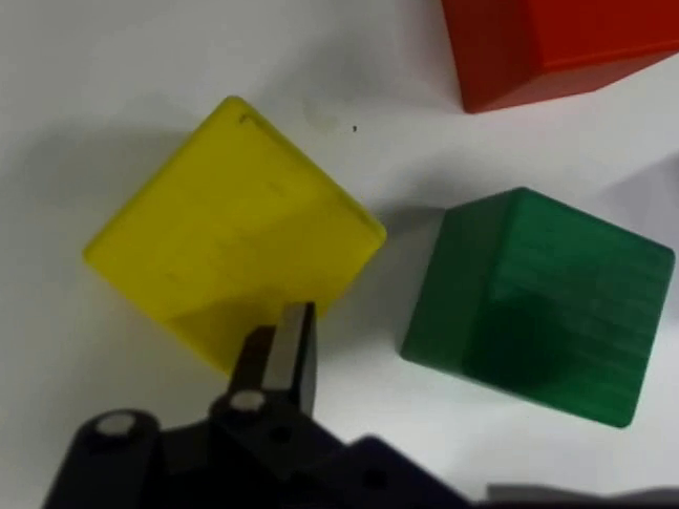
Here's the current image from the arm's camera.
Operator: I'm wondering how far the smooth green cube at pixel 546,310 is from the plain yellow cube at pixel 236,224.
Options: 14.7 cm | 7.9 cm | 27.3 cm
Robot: 7.9 cm
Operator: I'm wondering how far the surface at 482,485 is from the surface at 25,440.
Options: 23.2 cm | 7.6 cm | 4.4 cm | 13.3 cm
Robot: 13.3 cm
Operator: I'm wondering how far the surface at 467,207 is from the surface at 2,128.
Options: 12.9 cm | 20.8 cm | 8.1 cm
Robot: 12.9 cm
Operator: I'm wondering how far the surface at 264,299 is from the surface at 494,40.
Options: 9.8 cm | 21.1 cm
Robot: 9.8 cm
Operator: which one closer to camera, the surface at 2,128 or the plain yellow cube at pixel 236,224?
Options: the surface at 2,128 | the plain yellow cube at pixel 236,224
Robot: the plain yellow cube at pixel 236,224
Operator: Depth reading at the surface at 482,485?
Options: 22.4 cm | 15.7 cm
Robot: 22.4 cm
